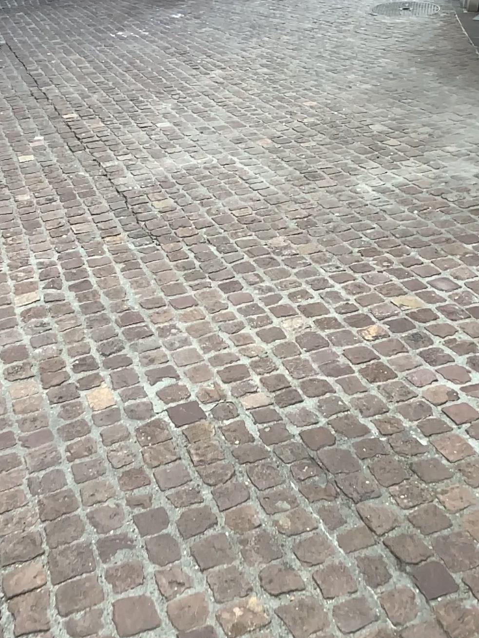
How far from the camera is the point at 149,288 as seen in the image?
3027 millimetres

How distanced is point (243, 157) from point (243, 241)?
3.68 ft

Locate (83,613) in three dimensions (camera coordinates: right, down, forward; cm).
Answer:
(-35, 65, 172)

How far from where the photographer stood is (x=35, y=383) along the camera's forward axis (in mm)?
2528

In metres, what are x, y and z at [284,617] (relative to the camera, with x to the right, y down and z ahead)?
(0.10, 0.64, 1.68)

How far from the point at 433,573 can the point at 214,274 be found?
1.62 m

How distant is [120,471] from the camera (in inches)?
83.8

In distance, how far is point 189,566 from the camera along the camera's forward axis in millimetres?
1819

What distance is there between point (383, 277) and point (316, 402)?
2.76 feet

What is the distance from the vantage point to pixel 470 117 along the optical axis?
4.84 metres

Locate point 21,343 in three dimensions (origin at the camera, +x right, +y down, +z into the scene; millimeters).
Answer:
(-779, 88, 2750)

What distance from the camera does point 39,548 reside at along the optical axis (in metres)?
1.89

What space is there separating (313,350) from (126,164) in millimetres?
2184

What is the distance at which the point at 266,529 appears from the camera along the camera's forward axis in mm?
1907

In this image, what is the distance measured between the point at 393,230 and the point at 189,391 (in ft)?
4.63

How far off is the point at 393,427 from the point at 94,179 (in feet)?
8.29

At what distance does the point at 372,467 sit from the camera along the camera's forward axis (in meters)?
2.09

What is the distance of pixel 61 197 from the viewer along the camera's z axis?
3968mm
